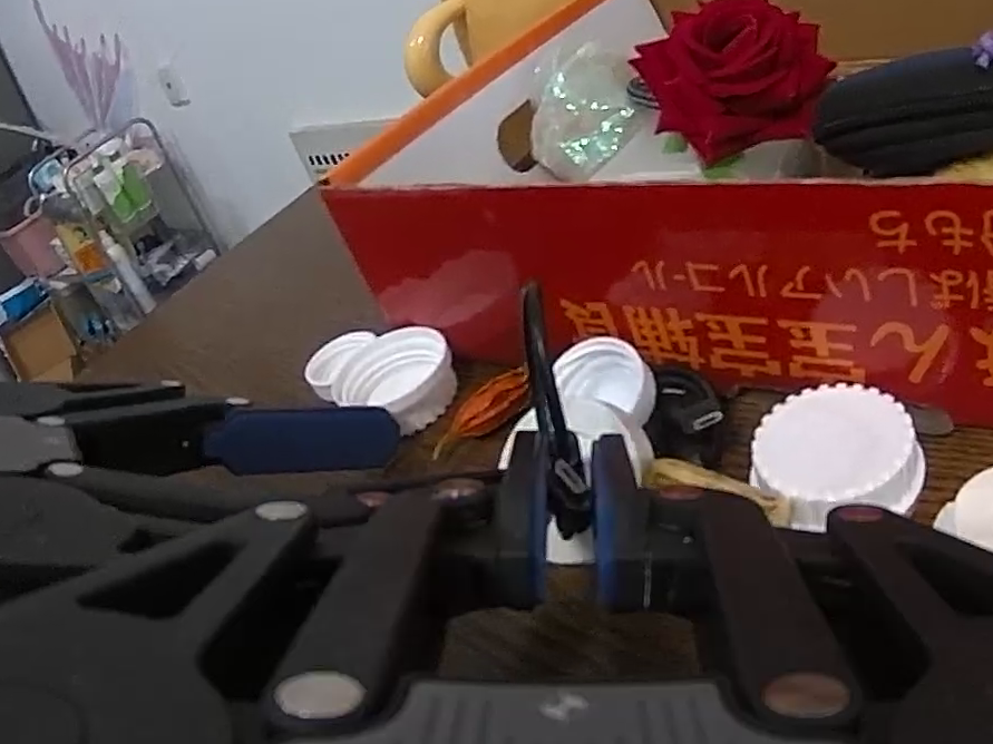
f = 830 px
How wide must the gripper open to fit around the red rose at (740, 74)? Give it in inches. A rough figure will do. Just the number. 2
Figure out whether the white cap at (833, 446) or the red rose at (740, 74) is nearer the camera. white cap
